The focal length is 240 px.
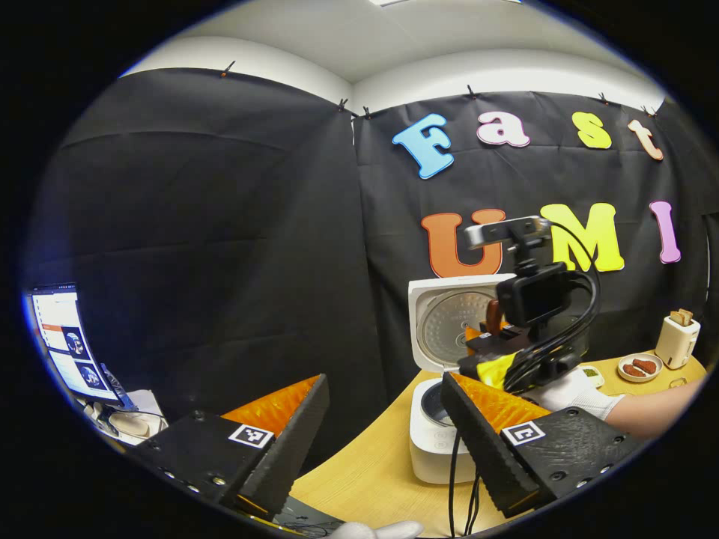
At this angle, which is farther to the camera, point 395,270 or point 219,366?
point 395,270

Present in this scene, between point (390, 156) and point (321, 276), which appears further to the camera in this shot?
point (390, 156)

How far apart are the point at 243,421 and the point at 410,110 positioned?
4.030 feet

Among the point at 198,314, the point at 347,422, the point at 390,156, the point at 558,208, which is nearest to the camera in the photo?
the point at 198,314

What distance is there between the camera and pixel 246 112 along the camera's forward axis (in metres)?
0.577

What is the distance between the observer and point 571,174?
553 mm

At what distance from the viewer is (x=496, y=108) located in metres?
0.678

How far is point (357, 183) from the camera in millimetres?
936

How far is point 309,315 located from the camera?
0.748 metres

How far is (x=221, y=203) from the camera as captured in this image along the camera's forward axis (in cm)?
57.2

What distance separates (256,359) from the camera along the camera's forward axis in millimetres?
614

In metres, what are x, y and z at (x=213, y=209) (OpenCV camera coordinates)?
(-0.413, -0.187, 0.556)

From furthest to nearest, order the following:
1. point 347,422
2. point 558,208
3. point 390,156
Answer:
point 390,156 → point 347,422 → point 558,208

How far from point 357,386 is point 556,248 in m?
0.930

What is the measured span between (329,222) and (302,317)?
38.2 cm

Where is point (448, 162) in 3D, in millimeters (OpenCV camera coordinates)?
(336, -483, 809)

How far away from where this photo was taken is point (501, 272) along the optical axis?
2.333 feet

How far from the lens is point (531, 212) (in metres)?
0.662

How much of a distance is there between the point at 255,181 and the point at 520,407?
2.591 ft

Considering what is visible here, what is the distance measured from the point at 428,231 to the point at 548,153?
62.5 centimetres

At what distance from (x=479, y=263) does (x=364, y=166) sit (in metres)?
0.662

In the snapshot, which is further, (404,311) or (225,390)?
(404,311)

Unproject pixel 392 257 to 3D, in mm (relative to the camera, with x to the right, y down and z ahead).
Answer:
(122, -53, 891)
